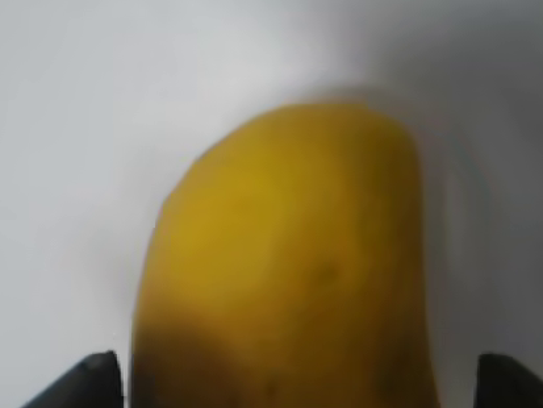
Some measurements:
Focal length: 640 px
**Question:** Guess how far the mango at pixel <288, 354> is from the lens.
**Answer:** Its depth is about 107 mm.

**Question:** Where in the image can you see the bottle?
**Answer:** The camera can't see the bottle from here.

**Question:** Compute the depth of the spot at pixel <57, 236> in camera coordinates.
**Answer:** Roughly 166 mm from the viewpoint.

